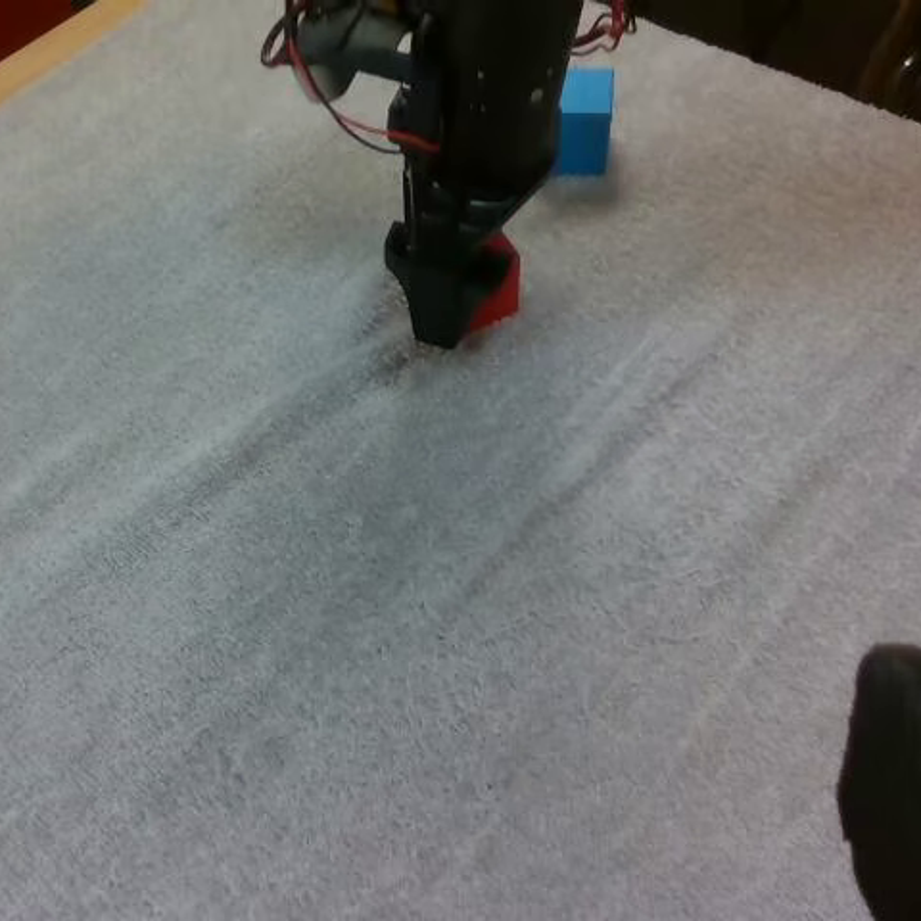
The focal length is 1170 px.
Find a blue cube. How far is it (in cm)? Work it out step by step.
Pixel: (586, 119)
Opposite edges: (579, 178), (590, 67)
Apparent size = √((590 − 579)² + (178 − 67)²) = 112 px
True size ≈ 5.6 cm
Depth = focal length × true size / apparent size = 1170 × 5.6 / 112 = 58.5 cm
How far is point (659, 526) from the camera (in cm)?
49.2
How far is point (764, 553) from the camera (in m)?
0.480
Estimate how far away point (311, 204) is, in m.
0.640
